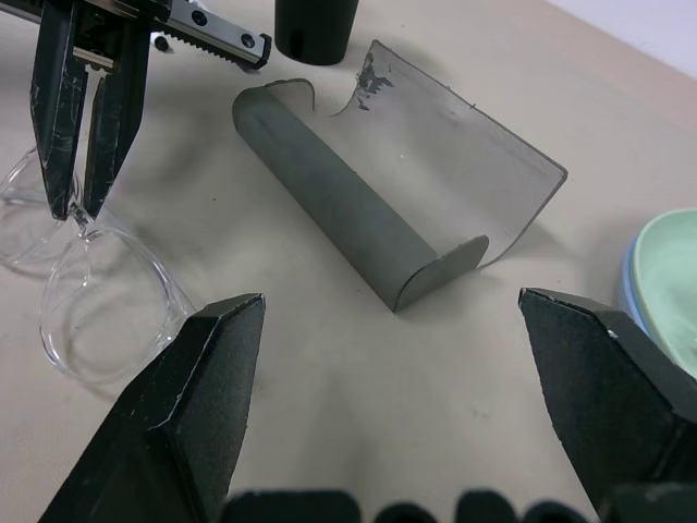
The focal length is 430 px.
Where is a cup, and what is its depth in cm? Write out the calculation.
Pixel: (316, 27)
Endpoints: (274, 33), (350, 33)
Span in the image = 350 - 274 = 76 px
Actual span: about 5.2 cm
Depth = focal length * actual span / span in the image = 430 * 5.2 / 76 = 29.4 cm
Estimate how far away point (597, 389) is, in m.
0.07
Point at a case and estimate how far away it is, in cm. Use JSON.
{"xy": [376, 217], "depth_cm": 18.2}
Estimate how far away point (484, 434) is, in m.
0.15
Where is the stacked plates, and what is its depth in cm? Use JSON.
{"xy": [664, 290], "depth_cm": 21.8}
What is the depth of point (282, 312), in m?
0.17
